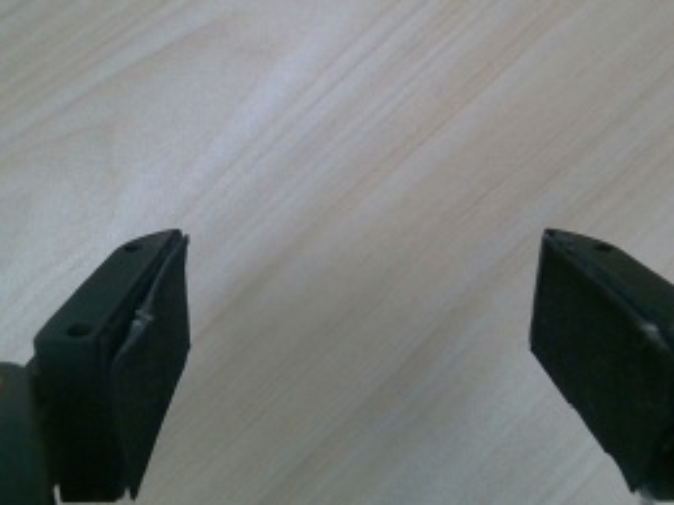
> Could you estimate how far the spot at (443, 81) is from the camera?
about 0.176 meters
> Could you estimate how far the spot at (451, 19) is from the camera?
about 0.178 meters
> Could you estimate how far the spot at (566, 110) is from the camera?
about 0.185 meters
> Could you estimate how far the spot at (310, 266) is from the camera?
about 0.165 meters
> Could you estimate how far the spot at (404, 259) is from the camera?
about 0.171 meters
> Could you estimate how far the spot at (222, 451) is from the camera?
about 0.157 meters
